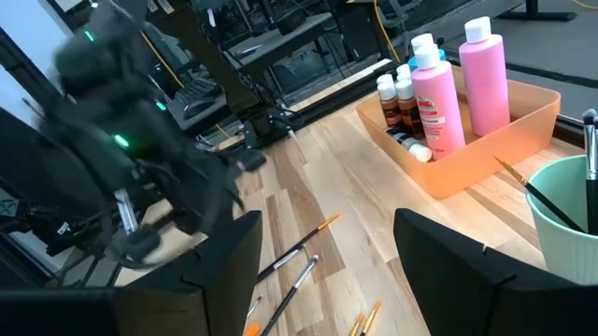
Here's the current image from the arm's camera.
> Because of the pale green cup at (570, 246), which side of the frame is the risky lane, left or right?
Right.
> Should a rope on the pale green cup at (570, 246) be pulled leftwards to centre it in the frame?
Yes.
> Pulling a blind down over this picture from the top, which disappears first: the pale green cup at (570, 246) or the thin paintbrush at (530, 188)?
The thin paintbrush.
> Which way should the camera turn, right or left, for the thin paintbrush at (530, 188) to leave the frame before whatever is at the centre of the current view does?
Left.
